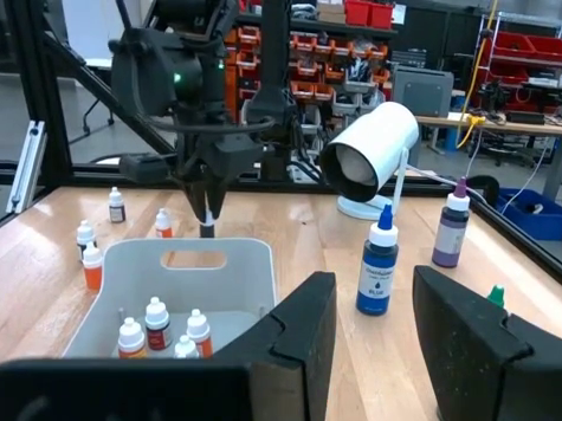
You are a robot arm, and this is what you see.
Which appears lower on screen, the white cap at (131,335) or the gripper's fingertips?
the white cap at (131,335)
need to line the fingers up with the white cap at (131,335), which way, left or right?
left
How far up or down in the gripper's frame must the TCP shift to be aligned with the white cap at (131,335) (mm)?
130 millimeters down
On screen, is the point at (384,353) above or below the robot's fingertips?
below
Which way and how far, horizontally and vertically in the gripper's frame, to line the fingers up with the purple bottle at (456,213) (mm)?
129 millimeters to the right; 104 millimeters down
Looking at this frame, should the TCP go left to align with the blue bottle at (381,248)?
no
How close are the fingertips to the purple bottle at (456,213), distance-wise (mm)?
372 millimeters
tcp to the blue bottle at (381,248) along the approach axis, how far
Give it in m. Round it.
0.23 meters
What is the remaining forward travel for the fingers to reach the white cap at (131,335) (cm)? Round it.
14 centimeters
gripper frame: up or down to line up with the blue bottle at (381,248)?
down
